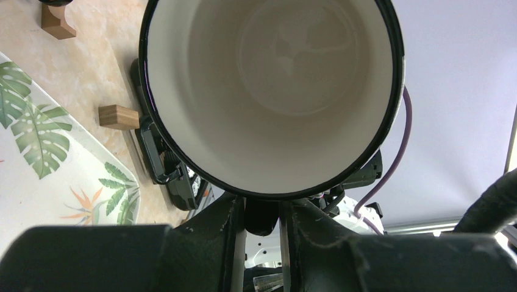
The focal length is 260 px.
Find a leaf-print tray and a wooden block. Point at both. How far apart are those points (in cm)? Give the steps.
Leaf-print tray: pixel (69, 185), depth ≈ 31.9 cm
Wooden block: pixel (117, 117), depth ≈ 39.5 cm
Offset across the image ≈ 9.4 cm
Depth offset = 39.5 - 31.9 = 7.6 cm
Distance = √(offset across the image² + depth offset²) = √(9.4² + 7.6²) = 12.1 cm
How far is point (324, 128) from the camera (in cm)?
12.8
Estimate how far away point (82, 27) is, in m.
0.389
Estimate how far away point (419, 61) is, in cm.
71.5
